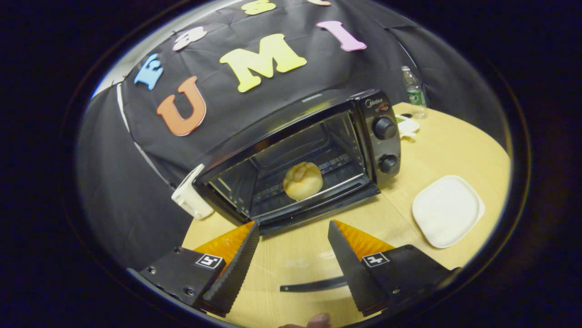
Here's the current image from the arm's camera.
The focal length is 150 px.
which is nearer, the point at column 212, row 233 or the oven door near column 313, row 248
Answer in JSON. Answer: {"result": "oven door near column 313, row 248"}
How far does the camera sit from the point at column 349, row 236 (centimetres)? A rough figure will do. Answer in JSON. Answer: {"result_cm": 10}
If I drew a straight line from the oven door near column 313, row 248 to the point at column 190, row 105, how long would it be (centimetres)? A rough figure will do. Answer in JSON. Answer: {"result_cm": 81}
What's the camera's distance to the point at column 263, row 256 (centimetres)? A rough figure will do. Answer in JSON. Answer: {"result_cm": 25}
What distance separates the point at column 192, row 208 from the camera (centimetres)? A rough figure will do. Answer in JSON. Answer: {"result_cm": 41}
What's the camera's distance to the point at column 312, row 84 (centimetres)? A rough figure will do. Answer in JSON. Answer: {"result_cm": 55}
